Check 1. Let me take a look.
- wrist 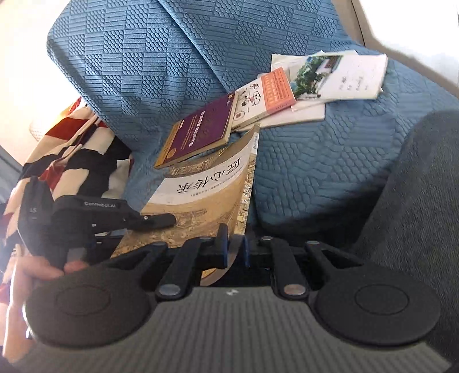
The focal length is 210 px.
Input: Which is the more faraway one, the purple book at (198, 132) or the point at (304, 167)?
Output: The purple book at (198, 132)
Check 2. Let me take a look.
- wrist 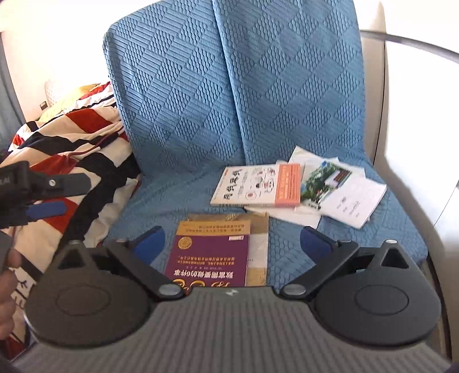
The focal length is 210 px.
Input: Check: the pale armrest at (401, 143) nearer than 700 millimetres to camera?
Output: Yes
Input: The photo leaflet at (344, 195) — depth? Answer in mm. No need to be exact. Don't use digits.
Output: Four hundred eighteen millimetres
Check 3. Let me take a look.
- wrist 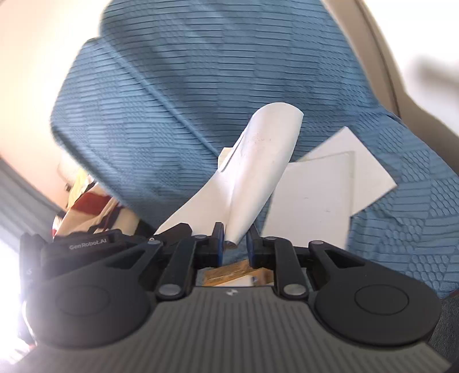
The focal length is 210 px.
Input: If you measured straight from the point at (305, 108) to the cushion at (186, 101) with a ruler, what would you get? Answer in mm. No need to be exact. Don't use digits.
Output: Two hundred sixteen millimetres
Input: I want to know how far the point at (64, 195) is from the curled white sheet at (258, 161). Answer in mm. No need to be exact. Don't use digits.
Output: Two thousand eight hundred eighteen millimetres
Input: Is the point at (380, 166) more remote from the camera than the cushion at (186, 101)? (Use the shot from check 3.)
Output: No
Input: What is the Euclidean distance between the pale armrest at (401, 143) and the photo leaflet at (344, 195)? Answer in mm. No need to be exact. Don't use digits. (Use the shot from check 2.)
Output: Two hundred forty-seven millimetres
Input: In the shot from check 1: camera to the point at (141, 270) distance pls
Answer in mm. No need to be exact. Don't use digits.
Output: Sixty-three millimetres
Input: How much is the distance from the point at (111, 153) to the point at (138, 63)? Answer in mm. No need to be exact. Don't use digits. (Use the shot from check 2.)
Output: Two hundred seventy millimetres
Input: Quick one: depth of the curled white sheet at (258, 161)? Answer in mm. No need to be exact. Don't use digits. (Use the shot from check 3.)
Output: One hundred thirty-nine millimetres
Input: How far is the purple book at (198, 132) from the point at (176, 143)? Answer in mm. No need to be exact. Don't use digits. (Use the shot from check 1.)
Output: Sixty-eight millimetres
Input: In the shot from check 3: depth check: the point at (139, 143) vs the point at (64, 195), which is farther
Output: The point at (64, 195)
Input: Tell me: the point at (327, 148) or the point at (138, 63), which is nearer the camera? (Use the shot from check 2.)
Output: The point at (138, 63)
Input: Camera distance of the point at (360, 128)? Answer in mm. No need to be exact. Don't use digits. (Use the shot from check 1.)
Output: Two hundred forty-four millimetres
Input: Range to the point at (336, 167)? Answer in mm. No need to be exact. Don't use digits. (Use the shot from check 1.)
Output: Two hundred thirty-three millimetres
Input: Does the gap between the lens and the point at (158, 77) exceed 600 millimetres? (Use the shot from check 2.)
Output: No
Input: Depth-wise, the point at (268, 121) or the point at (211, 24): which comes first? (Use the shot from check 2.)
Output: The point at (211, 24)
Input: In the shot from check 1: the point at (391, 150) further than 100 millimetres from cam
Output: Yes
